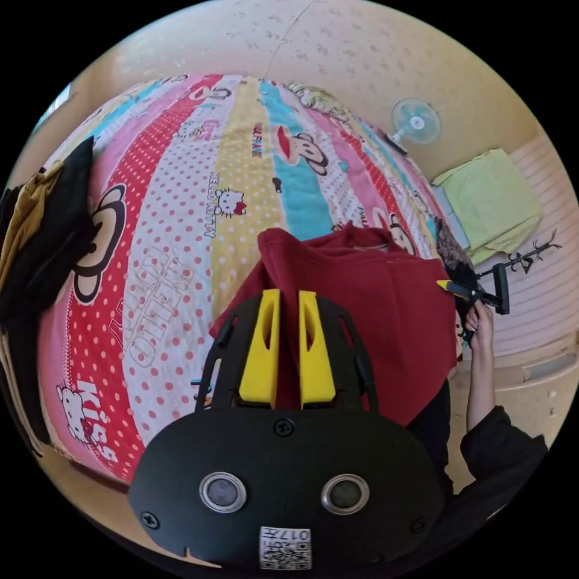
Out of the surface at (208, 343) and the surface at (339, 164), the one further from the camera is the surface at (339, 164).
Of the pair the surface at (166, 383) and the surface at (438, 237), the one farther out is the surface at (438, 237).
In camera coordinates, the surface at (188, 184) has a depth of 22.9 centimeters.
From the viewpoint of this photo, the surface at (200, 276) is 20.4 centimeters away.
